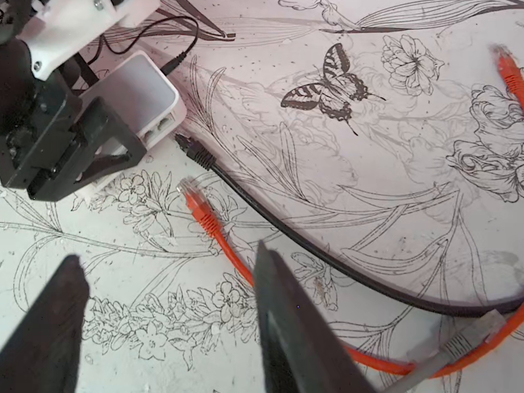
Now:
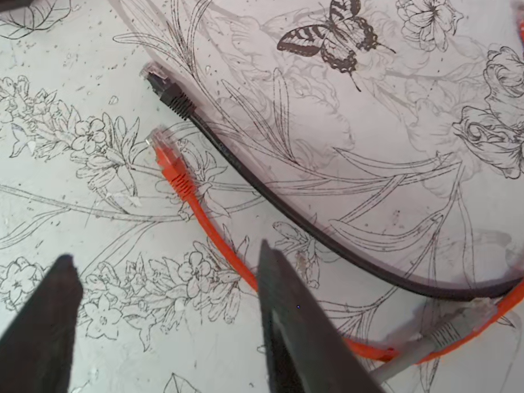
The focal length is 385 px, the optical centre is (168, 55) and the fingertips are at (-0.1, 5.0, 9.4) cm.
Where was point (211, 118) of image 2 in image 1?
[230, 168]
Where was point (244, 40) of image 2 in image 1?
[252, 102]
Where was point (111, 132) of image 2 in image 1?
[149, 185]
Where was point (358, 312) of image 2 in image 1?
[377, 331]
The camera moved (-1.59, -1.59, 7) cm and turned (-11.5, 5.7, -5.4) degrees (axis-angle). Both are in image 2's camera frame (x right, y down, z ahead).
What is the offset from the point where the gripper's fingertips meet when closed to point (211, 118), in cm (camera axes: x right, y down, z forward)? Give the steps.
Match in image 1: (230, 168)
Lens distortion: small
Corrected for the turn = (230, 168) rotated by (11.5, -5.7, 5.4) degrees = (183, 90)
Parallax in x = 183 - 211 = -28 px
Pixels from centre = 183 - 168 = 15 px
Depth = (focal length × move right - pixels from centre × move ahead) / parallax = (385 × (-1.59) - 15 × 7) / (-28) = (-612.15 - 105) / (-28) = -717.15 / (-28) = 25.6 cm
Right of the camera ≈ 2.9 cm
Down from the camera ≈ 3.9 cm
Offset = (right, down, depth) - fingertips = (2.9, 3.9, 25.6) - (-0.1, 5.0, 9.4) = (3.0, -1.1, 16.2) cm
Would closing now pinch that exact spot? no
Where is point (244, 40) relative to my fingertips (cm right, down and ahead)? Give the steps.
Match in image 1: (252, 102)
Lens distortion: small
Corrected for the turn = (252, 102) rotated by (11.5, -5.7, 5.4) degrees = (211, 30)
Parallax in x = 211 - 244 = -33 px
Pixels from centre = 211 - 168 = 43 px
Depth = (focal length × move right - pixels from centre × move ahead) / parallax = (385 × (-1.59) - 43 × 7) / (-33) = (-612.15 - 301) / (-33) = -913.15 / (-33) = 27.7 cm
Right of the camera = (x - centre x) × depth / focal length = (244 - 168) × 27.7 / 385 = 5.5 cm
Down from the camera = (y - centre y) × depth / focal length = (40 - 55) × 27.7 / 385 = -1.1 cm
Offset = (right, down, depth) - fingertips = (5.5, -1.1, 27.7) - (-0.1, 5.0, 9.4) = (5.6, -6.1, 18.3) cm
Would closing now pinch that exact spot? no
